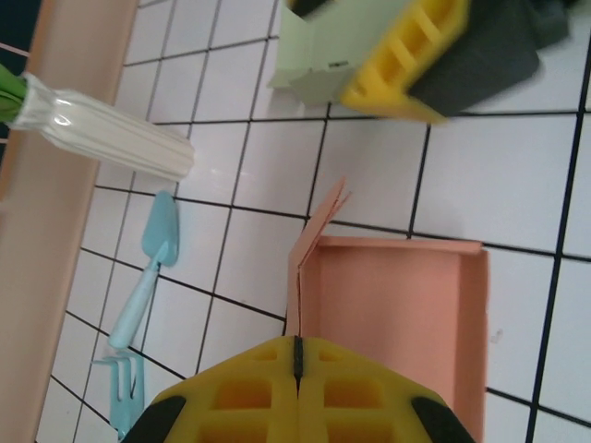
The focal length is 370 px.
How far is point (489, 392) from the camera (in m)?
0.25
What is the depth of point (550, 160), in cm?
25.2
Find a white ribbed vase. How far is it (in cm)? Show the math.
Location: (85, 126)
Edges: (24, 102), (190, 168)
Apparent size = √((190 − 24)² + (168 − 102)²) = 179 px
Actual size ≈ 18.0 cm
Depth = focal length × actual size / apparent size = 370 × 18.0 / 179 = 37.2 cm
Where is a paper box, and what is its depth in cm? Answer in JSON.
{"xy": [403, 302], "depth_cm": 28.5}
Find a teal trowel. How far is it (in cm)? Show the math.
Location: (161, 234)
Edges: (127, 346), (174, 203)
Apparent size = √((174 − 127)² + (346 − 203)²) = 151 px
Actual size ≈ 18.5 cm
Depth = focal length × actual size / apparent size = 370 × 18.5 / 151 = 45.3 cm
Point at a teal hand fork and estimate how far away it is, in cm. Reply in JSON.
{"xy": [126, 405], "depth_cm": 44.3}
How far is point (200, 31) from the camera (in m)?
0.49
